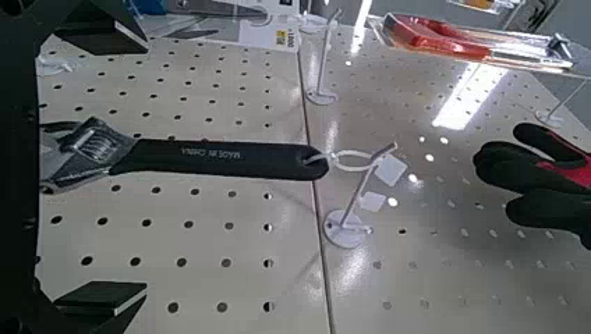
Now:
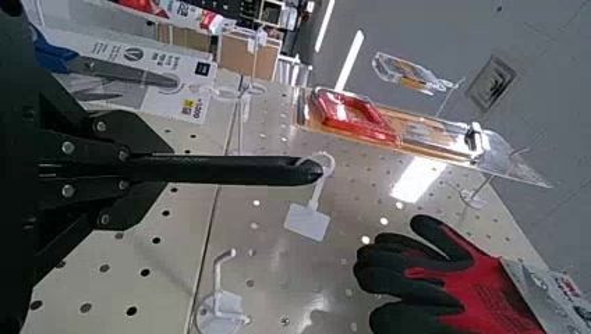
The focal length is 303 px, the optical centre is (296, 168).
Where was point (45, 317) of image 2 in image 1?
[196, 235]
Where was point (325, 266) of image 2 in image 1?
[424, 184]
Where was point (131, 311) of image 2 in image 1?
[266, 227]
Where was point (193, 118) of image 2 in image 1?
[288, 48]
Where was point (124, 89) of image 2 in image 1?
[219, 25]
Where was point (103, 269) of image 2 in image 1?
[231, 195]
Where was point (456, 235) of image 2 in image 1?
[563, 141]
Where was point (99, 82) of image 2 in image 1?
[195, 20]
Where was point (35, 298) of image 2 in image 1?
[187, 219]
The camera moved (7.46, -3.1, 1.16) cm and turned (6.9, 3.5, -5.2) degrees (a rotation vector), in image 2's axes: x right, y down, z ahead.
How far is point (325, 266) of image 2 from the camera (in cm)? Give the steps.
In image 1: (424, 184)
Lens distortion: small
With the camera's turn undone = (424, 184) rotated by (-6.9, -3.5, 5.2) degrees = (401, 231)
Disparity in x = 401 - 325 = 76 px
Pixels from centre = 401 - 296 = 105 px
Depth = (focal length * move right - pixels from centre * move ahead) / disparity = (303 * 7.46 - 105 * 1.16) / 76 = (2260.38 - 121.8) / 76 = 2138.58 / 76 = 28.1 cm
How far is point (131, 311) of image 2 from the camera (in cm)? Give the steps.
In image 1: (266, 227)
Lens distortion: small
With the camera's turn undone = (266, 227) rotated by (-6.9, -3.5, 5.2) degrees = (239, 263)
Disparity in x = 239 - 131 = 108 px
Pixels from centre = 239 - 296 = -57 px
Depth = (focal length * move right - pixels from centre * move ahead) / disparity = (303 * 7.46 - (-57) * 1.16) / 108 = (2260.38 - (-66.12)) / 108 = 2326.5 / 108 = 21.5 cm
